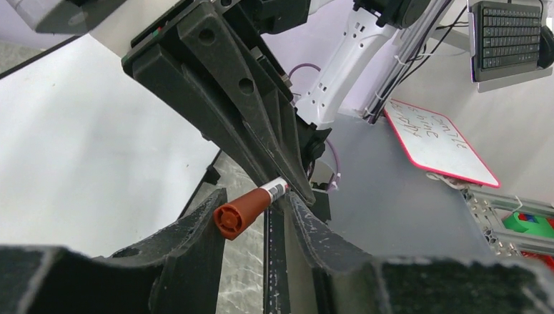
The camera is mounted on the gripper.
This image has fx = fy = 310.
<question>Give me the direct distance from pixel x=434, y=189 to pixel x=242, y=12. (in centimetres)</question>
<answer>73.4 cm</answer>
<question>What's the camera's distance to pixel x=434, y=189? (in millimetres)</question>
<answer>767 mm</answer>
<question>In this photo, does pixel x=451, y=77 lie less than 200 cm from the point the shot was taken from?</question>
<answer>yes</answer>
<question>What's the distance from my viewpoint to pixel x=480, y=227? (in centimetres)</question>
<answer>71.8 cm</answer>
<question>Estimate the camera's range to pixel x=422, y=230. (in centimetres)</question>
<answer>65.7 cm</answer>
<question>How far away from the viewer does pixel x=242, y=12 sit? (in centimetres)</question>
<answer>18.0 cm</answer>
